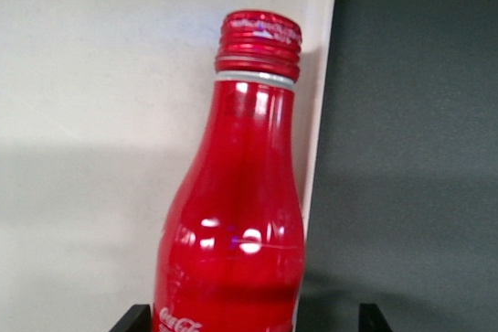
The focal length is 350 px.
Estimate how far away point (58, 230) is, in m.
0.163
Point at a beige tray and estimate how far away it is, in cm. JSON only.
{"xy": [87, 107], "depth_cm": 15.6}
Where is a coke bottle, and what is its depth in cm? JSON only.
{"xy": [242, 199], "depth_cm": 10.8}
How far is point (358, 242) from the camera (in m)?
0.167
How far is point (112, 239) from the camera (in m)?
0.163
